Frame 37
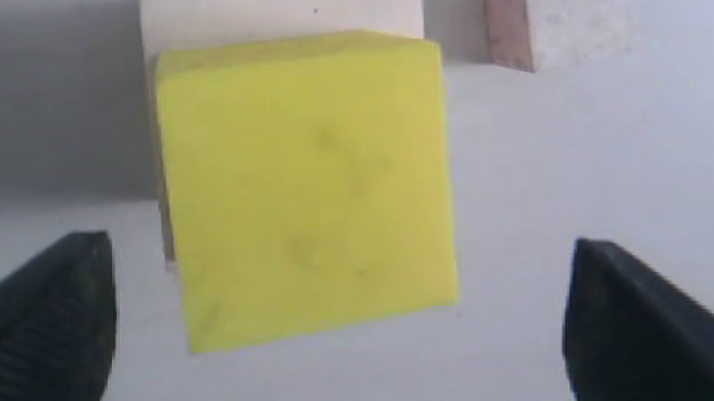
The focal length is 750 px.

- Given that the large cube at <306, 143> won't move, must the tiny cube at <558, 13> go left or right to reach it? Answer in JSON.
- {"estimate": "left"}
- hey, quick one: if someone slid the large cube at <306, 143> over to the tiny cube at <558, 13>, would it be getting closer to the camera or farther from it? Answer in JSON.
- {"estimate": "farther"}
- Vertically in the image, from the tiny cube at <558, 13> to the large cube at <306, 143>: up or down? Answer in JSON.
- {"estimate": "down"}
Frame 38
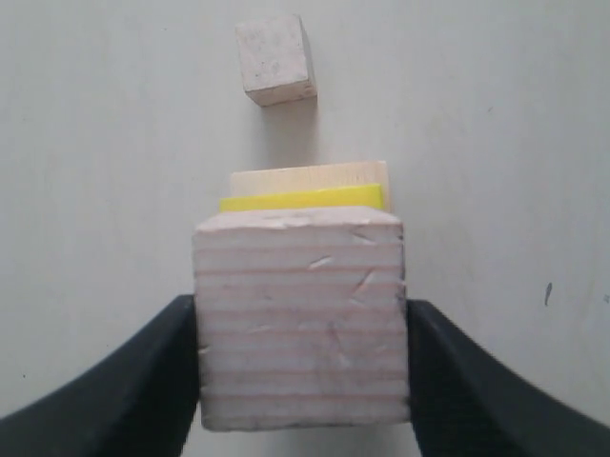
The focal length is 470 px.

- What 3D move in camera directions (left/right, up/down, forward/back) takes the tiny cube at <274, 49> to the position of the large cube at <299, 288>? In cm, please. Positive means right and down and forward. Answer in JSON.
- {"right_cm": 1.6, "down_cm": 11.0, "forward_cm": -16.0}
